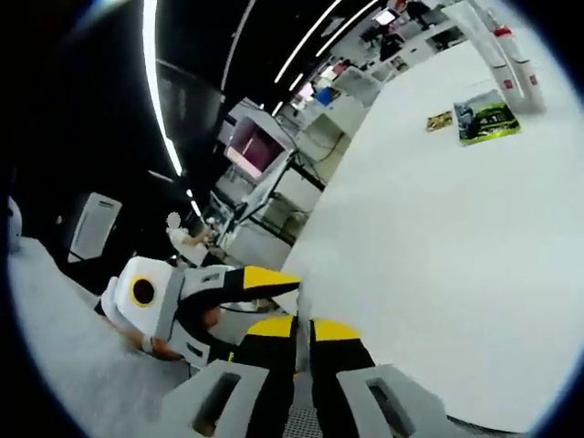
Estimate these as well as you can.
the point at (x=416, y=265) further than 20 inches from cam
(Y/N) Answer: N
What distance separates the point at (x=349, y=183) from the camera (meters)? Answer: 0.454 meters
